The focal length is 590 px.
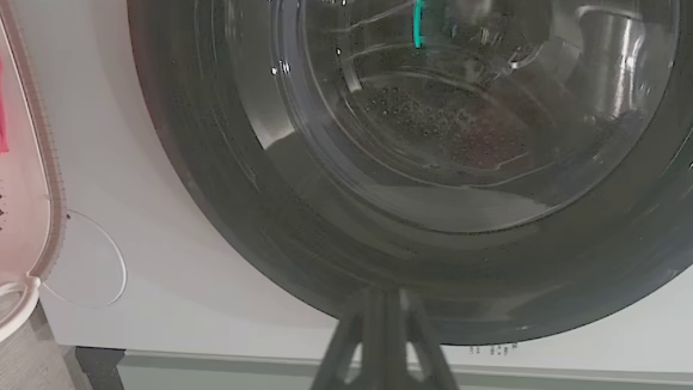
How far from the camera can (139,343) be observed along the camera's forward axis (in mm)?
657

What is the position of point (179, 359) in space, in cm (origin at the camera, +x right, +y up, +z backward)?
(-19.4, -19.2, -68.5)

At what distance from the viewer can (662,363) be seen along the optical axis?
0.528 metres

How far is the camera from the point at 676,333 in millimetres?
515

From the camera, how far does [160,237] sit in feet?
1.954

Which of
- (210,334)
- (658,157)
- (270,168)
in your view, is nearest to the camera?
(658,157)

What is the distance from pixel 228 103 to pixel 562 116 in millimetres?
269

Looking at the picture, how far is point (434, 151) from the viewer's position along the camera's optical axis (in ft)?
1.715

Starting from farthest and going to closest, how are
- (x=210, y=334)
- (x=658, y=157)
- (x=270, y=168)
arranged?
(x=210, y=334), (x=270, y=168), (x=658, y=157)

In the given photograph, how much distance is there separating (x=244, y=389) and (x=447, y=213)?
1.078ft

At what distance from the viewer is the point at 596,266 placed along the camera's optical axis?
1.563 ft

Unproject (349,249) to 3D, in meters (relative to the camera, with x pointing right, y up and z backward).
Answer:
(0.003, -0.048, -0.517)

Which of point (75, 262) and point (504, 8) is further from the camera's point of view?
point (75, 262)

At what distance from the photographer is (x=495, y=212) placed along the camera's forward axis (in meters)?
0.505

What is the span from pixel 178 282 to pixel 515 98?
0.376m

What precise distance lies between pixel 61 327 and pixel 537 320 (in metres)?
0.524

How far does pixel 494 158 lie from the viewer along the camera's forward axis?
0.503m

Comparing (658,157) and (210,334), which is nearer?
(658,157)

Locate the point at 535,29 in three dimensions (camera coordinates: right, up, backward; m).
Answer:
(0.150, 0.130, -0.468)

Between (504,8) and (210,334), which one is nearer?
(504,8)

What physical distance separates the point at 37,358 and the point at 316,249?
416mm

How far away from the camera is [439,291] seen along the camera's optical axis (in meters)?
0.511

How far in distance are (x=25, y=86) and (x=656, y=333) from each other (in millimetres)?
587
